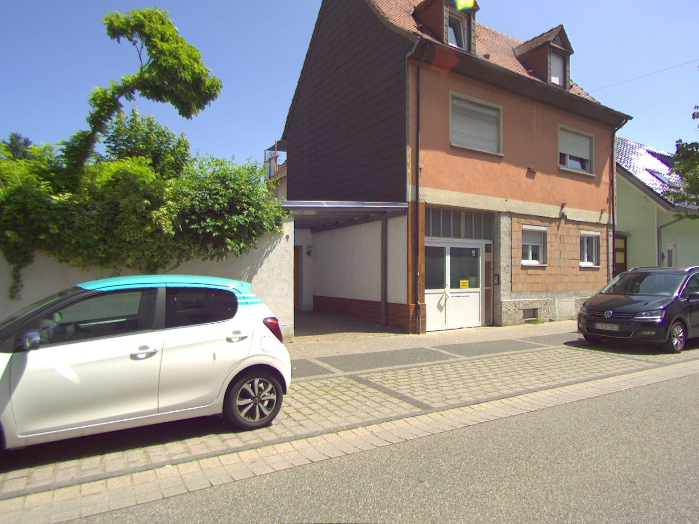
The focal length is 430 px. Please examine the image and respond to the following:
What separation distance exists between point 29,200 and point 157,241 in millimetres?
1910

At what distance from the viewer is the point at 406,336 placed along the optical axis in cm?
976

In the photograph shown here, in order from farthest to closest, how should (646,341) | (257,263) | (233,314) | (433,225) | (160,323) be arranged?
1. (433,225)
2. (646,341)
3. (257,263)
4. (233,314)
5. (160,323)

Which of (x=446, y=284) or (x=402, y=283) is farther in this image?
(x=446, y=284)

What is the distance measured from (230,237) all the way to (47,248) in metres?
2.85

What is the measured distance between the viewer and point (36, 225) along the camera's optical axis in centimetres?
655

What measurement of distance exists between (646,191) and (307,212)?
14441 millimetres

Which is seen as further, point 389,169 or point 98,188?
point 389,169

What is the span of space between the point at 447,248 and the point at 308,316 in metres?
4.30

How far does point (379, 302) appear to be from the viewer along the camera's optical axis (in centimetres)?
1150

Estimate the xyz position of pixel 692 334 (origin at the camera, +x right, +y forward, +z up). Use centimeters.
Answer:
(841, 1082, -172)

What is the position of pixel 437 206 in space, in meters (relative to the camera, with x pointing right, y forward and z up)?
(2.39, 11.79, 1.44)

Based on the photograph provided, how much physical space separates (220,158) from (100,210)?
2.36 meters

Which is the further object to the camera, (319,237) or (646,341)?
(319,237)

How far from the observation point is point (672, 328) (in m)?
9.05

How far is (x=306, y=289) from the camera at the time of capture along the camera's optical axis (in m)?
14.9

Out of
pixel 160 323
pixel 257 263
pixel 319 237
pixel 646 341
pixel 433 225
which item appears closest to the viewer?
pixel 160 323

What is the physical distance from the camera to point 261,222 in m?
8.12

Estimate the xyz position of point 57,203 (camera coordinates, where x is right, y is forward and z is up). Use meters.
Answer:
(-4.67, 6.73, 0.90)

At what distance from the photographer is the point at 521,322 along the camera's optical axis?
41.9 ft

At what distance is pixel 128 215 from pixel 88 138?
5.57ft

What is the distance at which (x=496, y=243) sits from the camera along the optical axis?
42.0 ft

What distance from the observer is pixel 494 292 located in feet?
42.1
